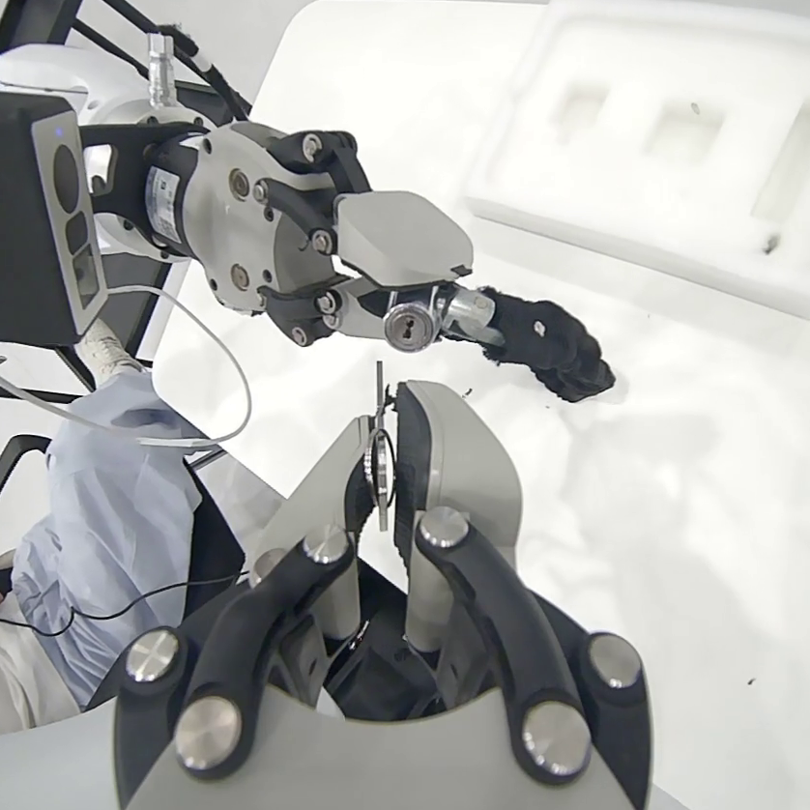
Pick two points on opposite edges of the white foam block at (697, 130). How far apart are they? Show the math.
Real span: about 21.8 cm
Edges: (655, 267), (735, 8)
Apparent span = sqrt((735 - 655)^2 + (267 - 8)^2) = 271 px
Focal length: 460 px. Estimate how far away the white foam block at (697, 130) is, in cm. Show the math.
Depth = focal length * real span / apparent span = 460 * 21.8 / 271 = 37.0 cm
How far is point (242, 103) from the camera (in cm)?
94.6
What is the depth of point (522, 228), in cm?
44.6
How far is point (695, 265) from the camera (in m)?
0.351
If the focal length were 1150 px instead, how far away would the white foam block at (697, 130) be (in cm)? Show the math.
Depth = focal length * real span / apparent span = 1150 * 21.8 / 271 = 92.5 cm
